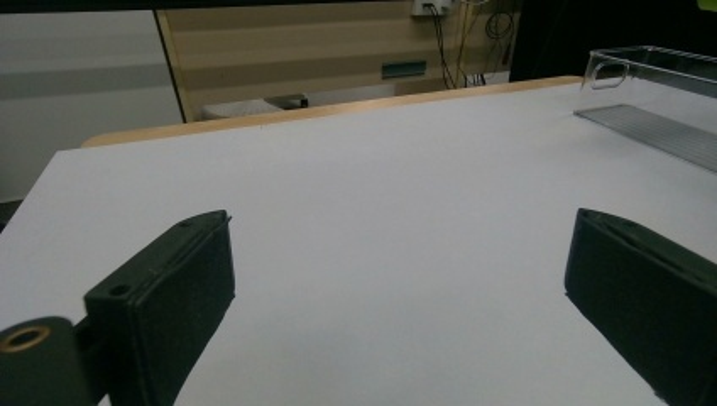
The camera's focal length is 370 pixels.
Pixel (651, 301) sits 7.1 cm from the camera.
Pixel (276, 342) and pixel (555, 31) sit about 153.6 cm from each other.
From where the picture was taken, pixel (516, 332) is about 18.5 cm away.
